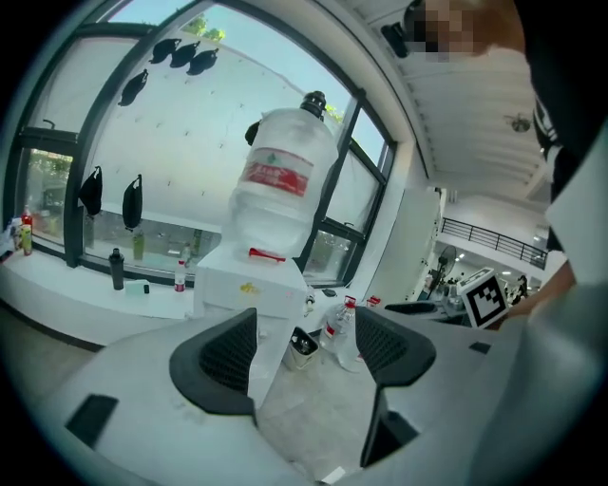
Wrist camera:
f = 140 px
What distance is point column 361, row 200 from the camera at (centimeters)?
approx. 155.0 cm
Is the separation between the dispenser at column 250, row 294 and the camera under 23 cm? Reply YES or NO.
NO
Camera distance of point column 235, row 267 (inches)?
approx. 13.2 in
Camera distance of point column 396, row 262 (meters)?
approx. 1.456 m
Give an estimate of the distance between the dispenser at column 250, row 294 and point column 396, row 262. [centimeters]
approx. 161.1 cm
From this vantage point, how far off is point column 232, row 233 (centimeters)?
approx. 36.7 cm
